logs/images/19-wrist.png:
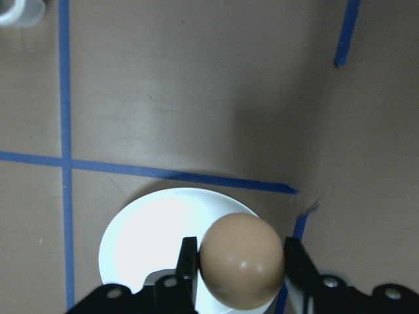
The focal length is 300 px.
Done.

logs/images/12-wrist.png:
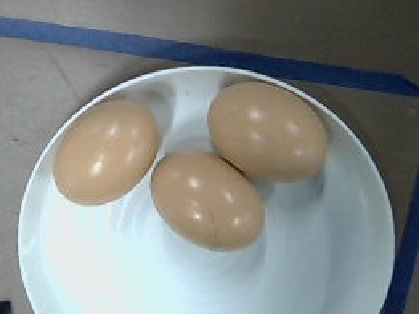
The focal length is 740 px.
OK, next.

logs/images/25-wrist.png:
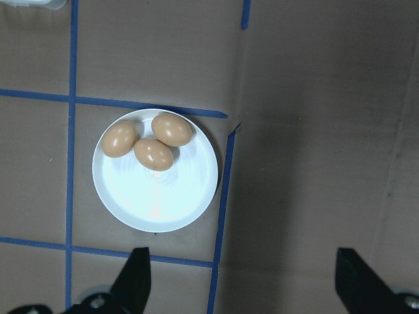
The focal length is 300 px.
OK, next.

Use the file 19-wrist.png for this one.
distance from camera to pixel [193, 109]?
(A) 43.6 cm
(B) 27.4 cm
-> (B)
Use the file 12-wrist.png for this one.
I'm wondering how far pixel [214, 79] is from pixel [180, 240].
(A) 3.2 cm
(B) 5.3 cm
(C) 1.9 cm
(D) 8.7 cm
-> (D)
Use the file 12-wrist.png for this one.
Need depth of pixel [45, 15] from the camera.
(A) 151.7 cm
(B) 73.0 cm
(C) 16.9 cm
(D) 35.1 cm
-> (D)
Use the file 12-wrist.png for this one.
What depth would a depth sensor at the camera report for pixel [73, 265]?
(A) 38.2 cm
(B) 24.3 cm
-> (A)
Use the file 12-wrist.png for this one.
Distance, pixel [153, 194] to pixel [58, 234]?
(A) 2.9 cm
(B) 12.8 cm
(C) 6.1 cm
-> (C)
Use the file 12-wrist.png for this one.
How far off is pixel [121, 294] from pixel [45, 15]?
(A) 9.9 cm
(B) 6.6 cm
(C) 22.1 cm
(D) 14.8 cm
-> (D)
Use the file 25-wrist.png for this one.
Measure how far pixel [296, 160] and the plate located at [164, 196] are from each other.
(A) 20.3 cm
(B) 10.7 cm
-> (A)
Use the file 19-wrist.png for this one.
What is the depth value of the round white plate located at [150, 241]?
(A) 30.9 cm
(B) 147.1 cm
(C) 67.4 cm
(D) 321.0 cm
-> (A)
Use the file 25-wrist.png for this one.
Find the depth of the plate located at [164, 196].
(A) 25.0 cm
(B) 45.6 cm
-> (B)
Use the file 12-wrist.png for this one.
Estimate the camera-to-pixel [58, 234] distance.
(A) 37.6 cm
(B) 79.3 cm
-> (A)
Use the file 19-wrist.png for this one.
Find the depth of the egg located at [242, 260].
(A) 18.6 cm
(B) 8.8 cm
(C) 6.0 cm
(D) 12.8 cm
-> (D)
